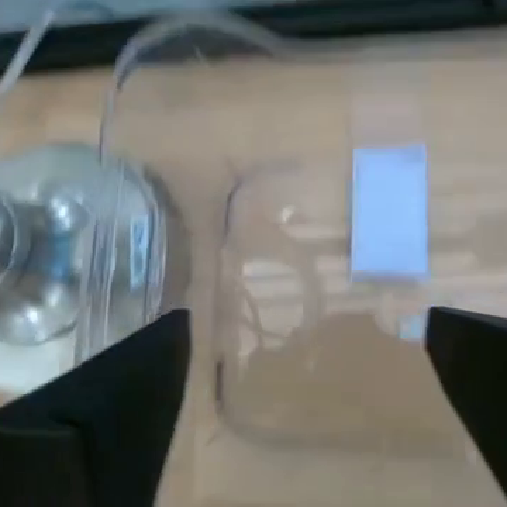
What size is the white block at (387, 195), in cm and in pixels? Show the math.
Actual size ≈ 6.4 cm
Endpoints: (387, 149), (389, 278)
Size in the image = √((389 - 387)² + (278 - 149)²) = 129 px
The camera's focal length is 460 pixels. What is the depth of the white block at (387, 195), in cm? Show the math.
Distance = focal length · actual size / size in the image = 460 · 6.4 / 129 = 22.8 cm
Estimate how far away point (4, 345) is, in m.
0.215
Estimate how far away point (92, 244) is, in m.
0.204
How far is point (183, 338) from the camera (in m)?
0.099
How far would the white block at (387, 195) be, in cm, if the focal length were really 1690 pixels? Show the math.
Distance = focal length · actual size / size in the image = 1690 · 6.4 / 129 = 83.8 cm
